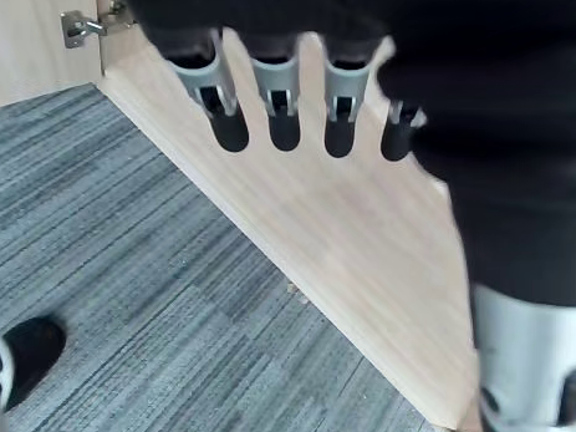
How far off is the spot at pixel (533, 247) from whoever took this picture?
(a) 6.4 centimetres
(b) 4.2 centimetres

(b) 4.2 centimetres

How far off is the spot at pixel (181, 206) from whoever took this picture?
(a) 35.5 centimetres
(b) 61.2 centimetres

(b) 61.2 centimetres

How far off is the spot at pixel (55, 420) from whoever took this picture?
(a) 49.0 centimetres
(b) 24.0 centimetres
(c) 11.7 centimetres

(a) 49.0 centimetres

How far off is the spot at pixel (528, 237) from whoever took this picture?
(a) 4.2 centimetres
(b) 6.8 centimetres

(a) 4.2 centimetres

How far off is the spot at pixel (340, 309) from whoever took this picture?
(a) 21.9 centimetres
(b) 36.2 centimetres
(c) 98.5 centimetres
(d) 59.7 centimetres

(d) 59.7 centimetres

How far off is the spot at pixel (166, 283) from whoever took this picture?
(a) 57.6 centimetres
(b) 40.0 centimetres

(a) 57.6 centimetres

